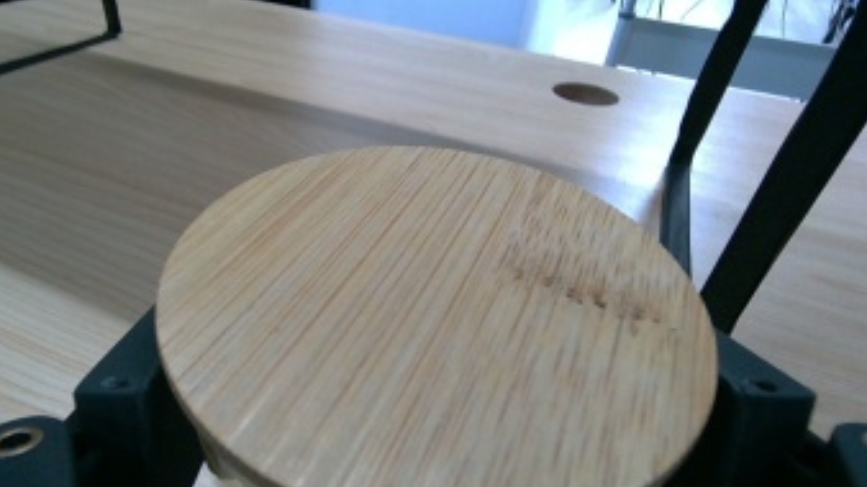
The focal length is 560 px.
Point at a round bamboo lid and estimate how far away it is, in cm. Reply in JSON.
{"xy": [434, 337], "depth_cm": 5.4}
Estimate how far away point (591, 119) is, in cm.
38.9
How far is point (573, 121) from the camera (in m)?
0.384
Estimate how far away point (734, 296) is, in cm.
16.5
